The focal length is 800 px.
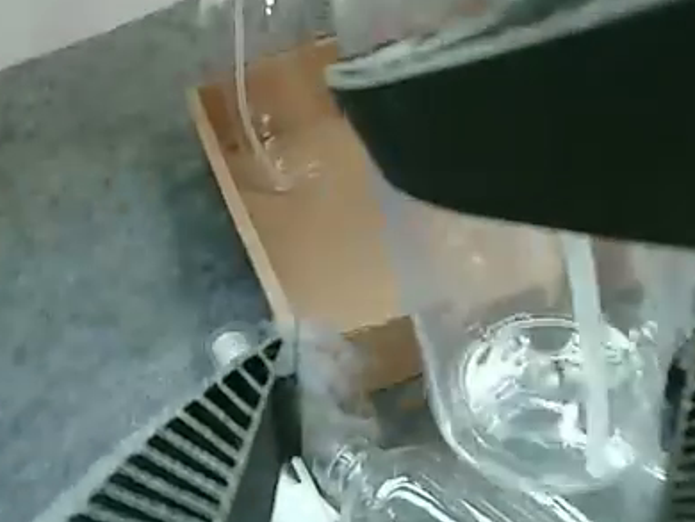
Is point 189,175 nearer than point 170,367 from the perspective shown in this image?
No

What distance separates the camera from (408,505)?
0.255 m

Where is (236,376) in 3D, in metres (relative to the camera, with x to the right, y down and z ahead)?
(-0.017, 0.017, 0.122)

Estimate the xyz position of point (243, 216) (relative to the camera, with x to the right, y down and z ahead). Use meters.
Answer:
(-0.043, -0.019, 0.333)

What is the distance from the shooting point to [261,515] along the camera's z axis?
113 millimetres

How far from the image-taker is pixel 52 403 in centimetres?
30.4

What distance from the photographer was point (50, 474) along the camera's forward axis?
28.2 cm

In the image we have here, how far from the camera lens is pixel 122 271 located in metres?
0.346

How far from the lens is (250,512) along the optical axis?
0.348 ft

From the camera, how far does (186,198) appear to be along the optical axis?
1.224 feet

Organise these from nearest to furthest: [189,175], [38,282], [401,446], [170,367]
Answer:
[401,446], [170,367], [38,282], [189,175]

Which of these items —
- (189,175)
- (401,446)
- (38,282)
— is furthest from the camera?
(189,175)

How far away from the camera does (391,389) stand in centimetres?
28.4

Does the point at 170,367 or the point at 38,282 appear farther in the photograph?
the point at 38,282

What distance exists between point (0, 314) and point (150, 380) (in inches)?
3.23

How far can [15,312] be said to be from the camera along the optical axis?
33.8cm

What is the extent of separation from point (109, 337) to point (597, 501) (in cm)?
19.0

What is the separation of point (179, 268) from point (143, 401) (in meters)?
0.066

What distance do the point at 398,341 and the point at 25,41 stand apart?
315 millimetres

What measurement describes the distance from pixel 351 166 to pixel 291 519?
170 millimetres

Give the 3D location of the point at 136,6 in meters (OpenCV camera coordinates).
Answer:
(-0.127, -0.153, 0.477)

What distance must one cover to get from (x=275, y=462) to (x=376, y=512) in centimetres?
14.3
